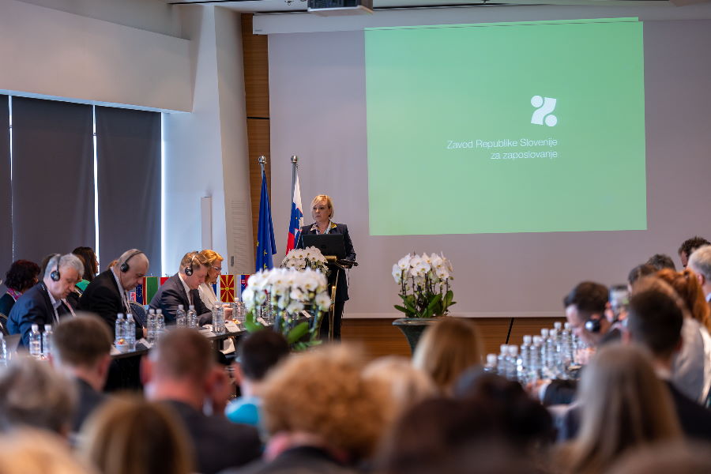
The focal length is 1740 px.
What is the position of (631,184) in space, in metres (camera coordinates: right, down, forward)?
(2.88, -0.55, 18.15)

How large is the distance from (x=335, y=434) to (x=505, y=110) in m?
14.9

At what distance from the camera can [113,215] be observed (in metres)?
17.7

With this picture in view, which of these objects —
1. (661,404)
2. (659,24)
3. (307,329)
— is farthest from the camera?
(659,24)

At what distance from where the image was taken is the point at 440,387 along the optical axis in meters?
5.61

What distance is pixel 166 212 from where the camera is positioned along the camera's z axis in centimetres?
1889

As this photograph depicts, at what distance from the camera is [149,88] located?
1769 cm

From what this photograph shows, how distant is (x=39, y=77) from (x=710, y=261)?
24.3 ft

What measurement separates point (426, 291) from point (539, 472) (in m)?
8.99

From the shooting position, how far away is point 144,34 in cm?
1751

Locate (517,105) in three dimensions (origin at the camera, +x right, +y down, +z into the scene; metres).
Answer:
(1.71, -1.39, 18.40)

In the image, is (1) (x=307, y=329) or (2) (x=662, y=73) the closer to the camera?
(1) (x=307, y=329)

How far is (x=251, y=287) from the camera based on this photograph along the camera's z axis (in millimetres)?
10104

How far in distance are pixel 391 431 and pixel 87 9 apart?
14472 millimetres

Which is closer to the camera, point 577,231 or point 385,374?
point 385,374

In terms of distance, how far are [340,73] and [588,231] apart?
3181 millimetres

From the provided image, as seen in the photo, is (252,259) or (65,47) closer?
(65,47)

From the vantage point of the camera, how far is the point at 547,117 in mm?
18319

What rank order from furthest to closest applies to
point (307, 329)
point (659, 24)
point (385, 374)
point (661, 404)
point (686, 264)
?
1. point (659, 24)
2. point (686, 264)
3. point (307, 329)
4. point (385, 374)
5. point (661, 404)

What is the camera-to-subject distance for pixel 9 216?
15.5 m

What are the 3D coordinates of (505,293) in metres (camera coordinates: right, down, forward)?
(1.60, 0.60, 18.49)

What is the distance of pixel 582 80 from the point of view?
18.2 meters

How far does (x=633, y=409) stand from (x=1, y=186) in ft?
40.1
